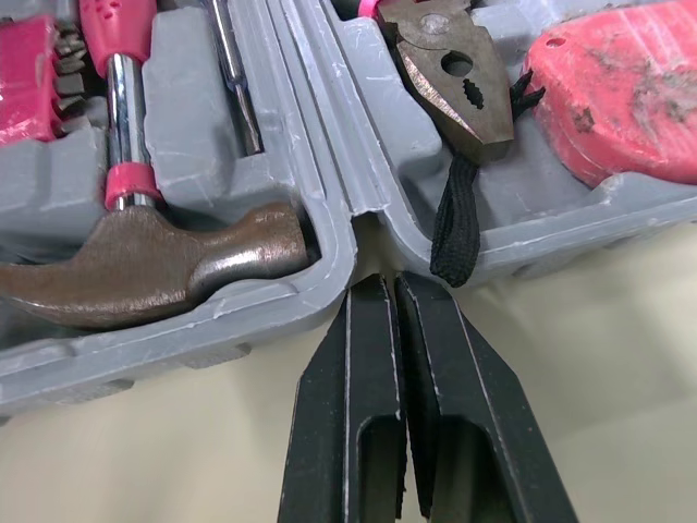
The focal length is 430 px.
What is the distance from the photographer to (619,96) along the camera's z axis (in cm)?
10.4

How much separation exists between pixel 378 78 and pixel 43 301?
92 millimetres

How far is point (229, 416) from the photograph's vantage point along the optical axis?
0.306 ft

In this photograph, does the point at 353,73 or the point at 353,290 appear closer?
the point at 353,290

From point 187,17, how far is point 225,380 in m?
0.103

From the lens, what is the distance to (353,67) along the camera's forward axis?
0.369ft

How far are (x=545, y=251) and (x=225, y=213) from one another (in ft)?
0.241

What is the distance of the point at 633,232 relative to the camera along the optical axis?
3.71 inches

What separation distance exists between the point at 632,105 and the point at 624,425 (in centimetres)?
7.5

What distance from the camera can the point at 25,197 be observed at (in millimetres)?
97

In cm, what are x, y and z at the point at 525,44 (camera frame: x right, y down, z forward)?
(5.0, -6.3, 12.0)

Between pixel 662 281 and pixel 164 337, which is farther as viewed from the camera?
pixel 662 281

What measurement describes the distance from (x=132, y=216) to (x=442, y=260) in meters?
0.068

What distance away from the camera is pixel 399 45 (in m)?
0.116

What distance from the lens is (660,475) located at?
3.41 inches

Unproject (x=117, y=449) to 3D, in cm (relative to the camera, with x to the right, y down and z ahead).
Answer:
(-4.9, 3.9, 9.0)

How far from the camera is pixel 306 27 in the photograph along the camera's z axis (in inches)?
4.59

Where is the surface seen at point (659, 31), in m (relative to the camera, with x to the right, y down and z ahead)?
(0.084, -0.064, 0.113)

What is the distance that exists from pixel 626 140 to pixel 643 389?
2.25 inches

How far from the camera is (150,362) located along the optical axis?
79 millimetres
